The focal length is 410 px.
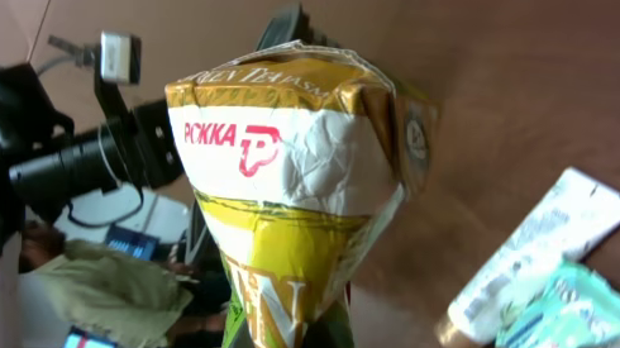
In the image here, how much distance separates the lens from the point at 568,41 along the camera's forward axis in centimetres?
50.2

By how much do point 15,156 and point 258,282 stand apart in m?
0.358

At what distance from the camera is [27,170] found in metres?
0.331

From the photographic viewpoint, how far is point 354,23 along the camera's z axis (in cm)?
99.3

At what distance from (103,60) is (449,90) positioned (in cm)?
52.1

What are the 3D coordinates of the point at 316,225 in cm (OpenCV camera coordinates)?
(0.1, 0.8, 6.6)

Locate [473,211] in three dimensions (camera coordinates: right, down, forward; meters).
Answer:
(0.204, 0.048, 0.525)

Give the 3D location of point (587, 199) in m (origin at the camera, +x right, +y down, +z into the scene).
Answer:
(0.258, 0.024, 0.397)

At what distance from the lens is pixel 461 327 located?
41.8cm

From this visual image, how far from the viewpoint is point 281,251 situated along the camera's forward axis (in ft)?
0.219

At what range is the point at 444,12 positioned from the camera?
77.9cm

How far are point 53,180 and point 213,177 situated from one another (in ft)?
1.079

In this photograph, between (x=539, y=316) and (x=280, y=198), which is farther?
(x=539, y=316)

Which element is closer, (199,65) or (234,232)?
(234,232)

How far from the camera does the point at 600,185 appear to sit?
1.314ft

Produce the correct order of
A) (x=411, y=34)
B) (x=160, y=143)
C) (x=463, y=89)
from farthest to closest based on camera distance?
(x=411, y=34) > (x=463, y=89) > (x=160, y=143)

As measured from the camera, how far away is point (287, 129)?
0.065 meters

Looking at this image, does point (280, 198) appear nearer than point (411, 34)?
Yes

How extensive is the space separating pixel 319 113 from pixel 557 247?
1.318ft

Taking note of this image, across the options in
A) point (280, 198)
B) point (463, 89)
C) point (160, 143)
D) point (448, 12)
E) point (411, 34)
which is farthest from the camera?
point (411, 34)

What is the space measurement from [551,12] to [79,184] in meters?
0.586

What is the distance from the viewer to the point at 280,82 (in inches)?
2.75

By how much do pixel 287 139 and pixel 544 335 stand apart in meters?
0.382
